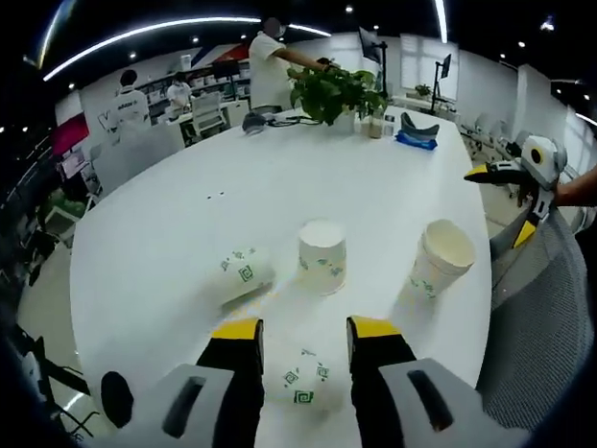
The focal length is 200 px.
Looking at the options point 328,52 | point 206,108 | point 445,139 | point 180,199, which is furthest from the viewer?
point 328,52

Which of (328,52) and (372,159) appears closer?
(372,159)

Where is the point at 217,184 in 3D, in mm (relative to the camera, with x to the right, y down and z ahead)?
(-221, -107, 514)

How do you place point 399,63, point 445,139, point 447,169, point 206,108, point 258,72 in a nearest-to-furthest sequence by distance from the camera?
1. point 447,169
2. point 445,139
3. point 258,72
4. point 206,108
5. point 399,63

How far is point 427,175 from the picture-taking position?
1.612ft

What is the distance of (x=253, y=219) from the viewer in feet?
1.275

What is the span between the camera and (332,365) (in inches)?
7.34

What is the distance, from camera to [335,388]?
165 millimetres

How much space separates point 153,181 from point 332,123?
734mm

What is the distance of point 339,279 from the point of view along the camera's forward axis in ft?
0.821

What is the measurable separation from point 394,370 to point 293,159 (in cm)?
59.7

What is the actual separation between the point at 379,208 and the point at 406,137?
499mm

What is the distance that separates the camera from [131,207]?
1.603 ft

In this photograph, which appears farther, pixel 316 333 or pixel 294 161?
pixel 294 161

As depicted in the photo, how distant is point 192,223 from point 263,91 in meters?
1.307

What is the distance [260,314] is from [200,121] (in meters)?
2.917

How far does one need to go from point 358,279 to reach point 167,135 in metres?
1.029

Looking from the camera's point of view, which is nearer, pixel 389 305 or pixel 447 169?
pixel 389 305

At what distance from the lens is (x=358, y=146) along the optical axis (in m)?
0.660

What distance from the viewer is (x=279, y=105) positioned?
4.397 ft

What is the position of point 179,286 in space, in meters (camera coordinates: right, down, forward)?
(-0.194, 0.101, 0.277)

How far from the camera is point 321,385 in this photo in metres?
0.169

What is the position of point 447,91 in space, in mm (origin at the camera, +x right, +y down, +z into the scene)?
(3750, -3369, 3232)
